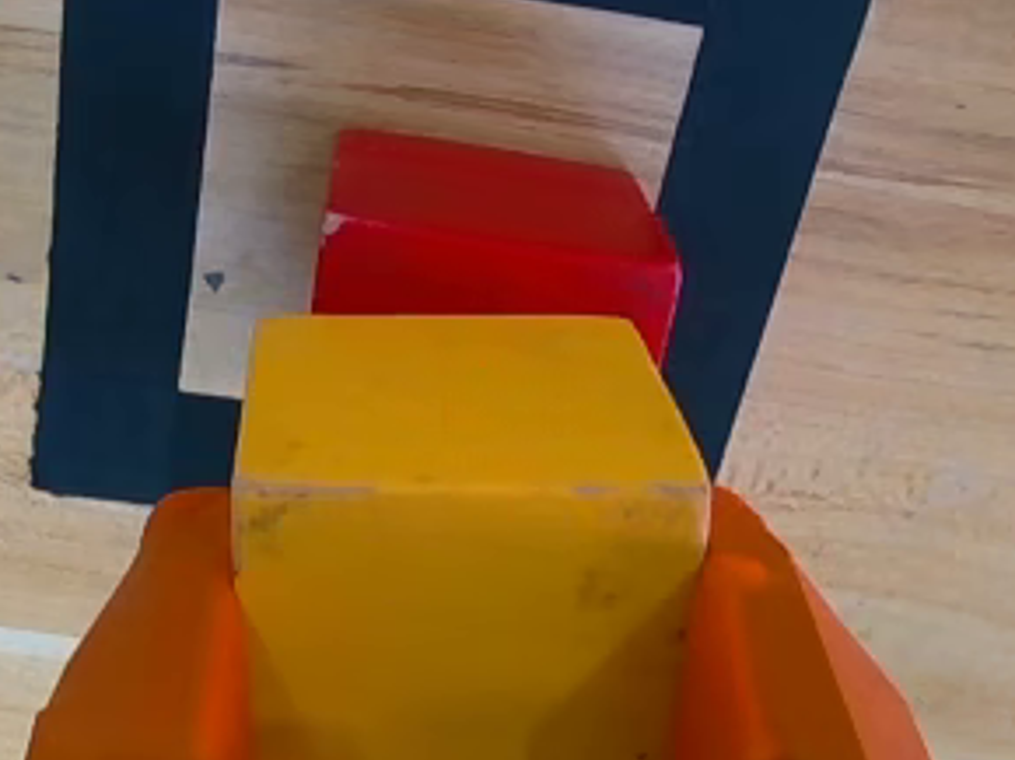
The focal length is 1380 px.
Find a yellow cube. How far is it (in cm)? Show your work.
Location: (467, 572)
Edge pixels: (236, 572), (698, 572)
Apparent size = 698 − 236 = 462 px
Physical size ≈ 4.2 cm
Depth = focal length × physical size / apparent size = 1380 × 4.2 / 462 = 12.5 cm
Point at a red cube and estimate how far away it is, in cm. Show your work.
Location: (495, 236)
Edge pixels: (330, 218), (677, 270)
Apparent size = √((677 − 330)² + (270 − 218)²) = 351 px
Physical size ≈ 3.8 cm
Depth = focal length × physical size / apparent size = 1380 × 3.8 / 351 = 14.9 cm
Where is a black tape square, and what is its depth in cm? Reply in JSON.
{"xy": [124, 117], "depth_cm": 18.3}
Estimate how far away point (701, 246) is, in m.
0.191
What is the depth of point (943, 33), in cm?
17.7
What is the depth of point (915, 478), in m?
0.207
